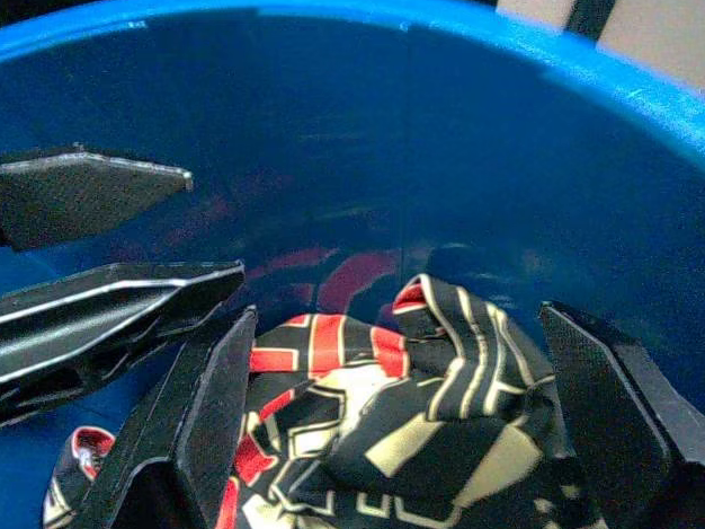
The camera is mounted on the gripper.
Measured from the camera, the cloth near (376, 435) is 23 centimeters away.
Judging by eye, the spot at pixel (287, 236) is 23 centimeters from the camera.
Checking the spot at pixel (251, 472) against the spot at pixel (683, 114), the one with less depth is the spot at pixel (683, 114).
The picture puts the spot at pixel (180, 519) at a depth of 7 centimeters.
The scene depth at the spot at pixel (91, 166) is 13 centimeters.
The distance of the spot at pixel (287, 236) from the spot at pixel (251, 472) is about 13 centimeters.
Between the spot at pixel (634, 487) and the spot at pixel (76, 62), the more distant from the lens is the spot at pixel (76, 62).
